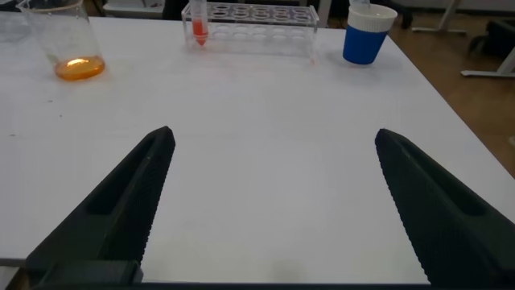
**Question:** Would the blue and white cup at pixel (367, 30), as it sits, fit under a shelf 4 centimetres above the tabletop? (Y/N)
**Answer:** N

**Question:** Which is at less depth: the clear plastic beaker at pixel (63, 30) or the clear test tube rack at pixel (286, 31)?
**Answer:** The clear plastic beaker

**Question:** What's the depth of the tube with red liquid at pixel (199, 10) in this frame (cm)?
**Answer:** 45.4 centimetres

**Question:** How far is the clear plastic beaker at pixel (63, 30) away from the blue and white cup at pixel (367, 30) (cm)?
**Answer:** 46.3 centimetres

